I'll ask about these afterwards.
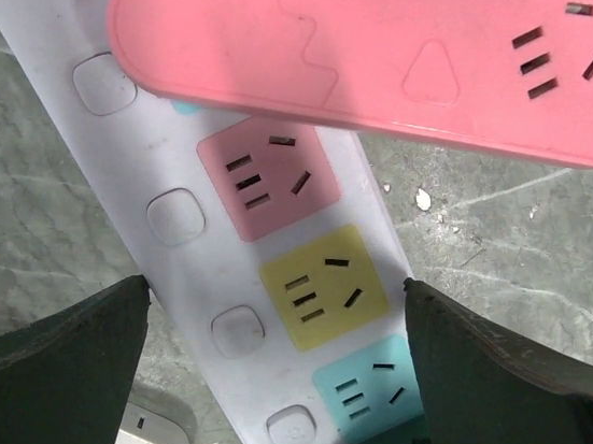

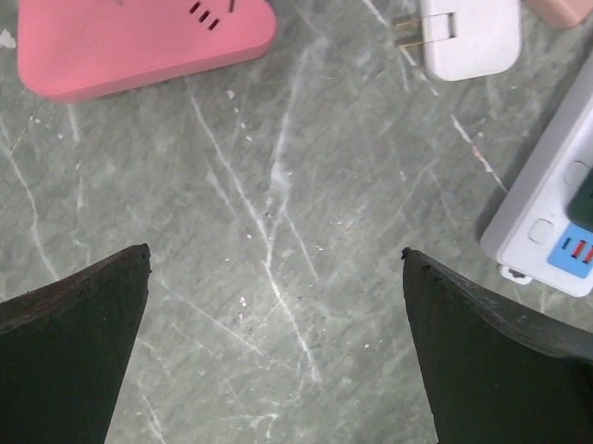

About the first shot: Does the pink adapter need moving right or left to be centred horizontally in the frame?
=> left
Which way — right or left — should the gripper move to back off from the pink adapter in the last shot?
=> right
